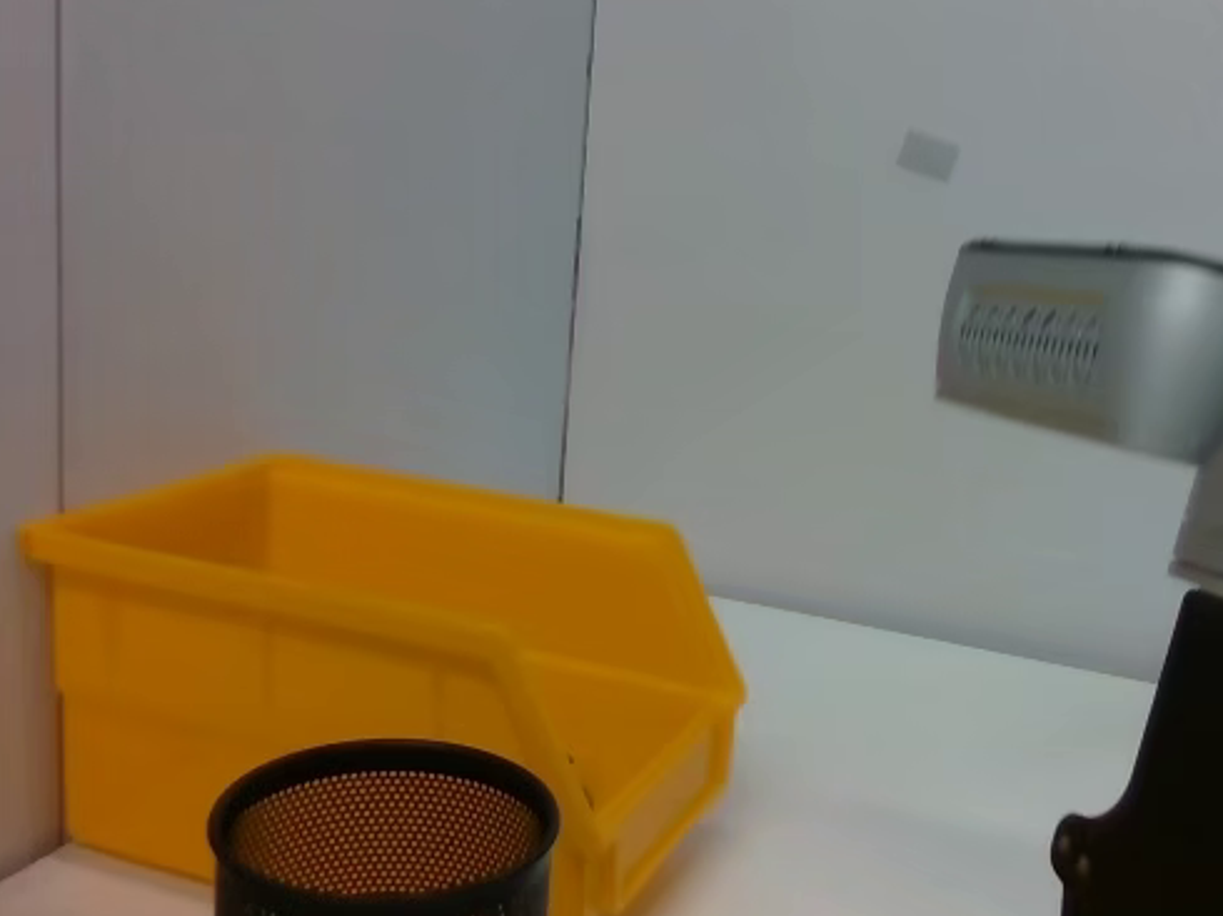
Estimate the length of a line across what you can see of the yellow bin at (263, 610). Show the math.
Real size: about 23.8 cm
Edges: (55, 635), (729, 747)
Apparent size = sqrt((729 - 55)^2 + (747 - 635)^2) = 683 px
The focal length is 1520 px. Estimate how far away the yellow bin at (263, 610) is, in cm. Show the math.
Distance from the camera = focal length * real size / apparent size = 1520 * 23.8 / 683 = 53.0 cm
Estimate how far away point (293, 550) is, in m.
0.623
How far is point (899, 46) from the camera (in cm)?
80.1
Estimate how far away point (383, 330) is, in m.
0.701
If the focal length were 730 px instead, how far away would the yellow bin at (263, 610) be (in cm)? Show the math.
Distance from the camera = focal length * real size / apparent size = 730 * 23.8 / 683 = 25.4 cm
